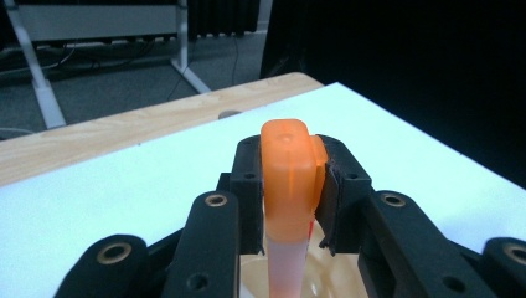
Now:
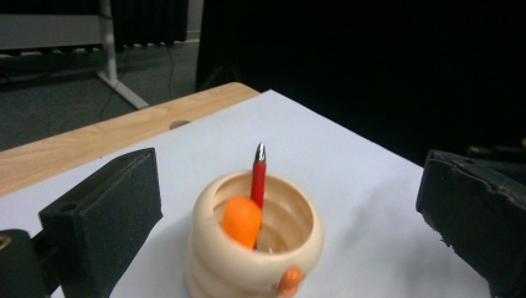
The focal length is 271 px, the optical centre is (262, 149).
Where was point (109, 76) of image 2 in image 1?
[181, 64]
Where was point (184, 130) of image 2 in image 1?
[232, 121]
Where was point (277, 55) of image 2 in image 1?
[349, 46]
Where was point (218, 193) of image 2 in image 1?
hidden
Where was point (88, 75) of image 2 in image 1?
[163, 62]
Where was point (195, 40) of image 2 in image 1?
[264, 31]
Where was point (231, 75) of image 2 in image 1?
[297, 66]
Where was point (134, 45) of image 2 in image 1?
[207, 35]
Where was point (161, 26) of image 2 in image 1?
[233, 17]
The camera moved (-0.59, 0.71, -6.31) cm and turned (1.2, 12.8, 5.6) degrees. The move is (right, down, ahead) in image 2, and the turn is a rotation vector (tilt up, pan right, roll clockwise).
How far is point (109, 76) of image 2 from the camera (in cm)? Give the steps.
Same point in image 1: (181, 64)
Lens distortion: small
Without the rotation = (181, 64) rotated by (-1.2, -12.8, -5.6) degrees = (101, 74)
Shift in x = 101 - 109 = -8 px, too small to triangulate
Depth by eye: about 159.4 cm
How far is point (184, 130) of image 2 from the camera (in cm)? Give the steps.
Same point in image 1: (232, 121)
Lens distortion: small
Without the rotation = (232, 121) rotated by (-1.2, -12.8, -5.6) degrees = (166, 132)
Shift in x = 166 - 184 = -18 px
Pixels from centre = 166 - 262 = -96 px
Depth = (focal length * move right - pixels from centre * move ahead) / shift = (271 * (-0.59) - (-96) * (-6.31)) / (-18) = (-159.89 - 605.76) / (-18) = -765.65 / (-18) = 42.5 cm
